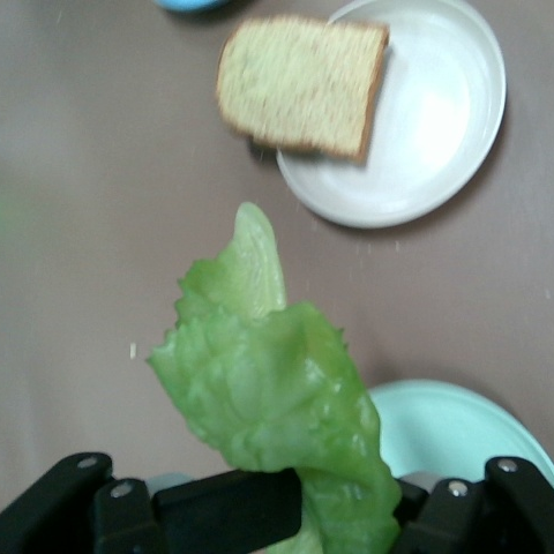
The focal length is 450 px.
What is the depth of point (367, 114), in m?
0.377
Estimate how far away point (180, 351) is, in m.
0.103
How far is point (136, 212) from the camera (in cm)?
49.5
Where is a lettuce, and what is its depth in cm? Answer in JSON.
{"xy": [260, 375], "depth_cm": 9.5}
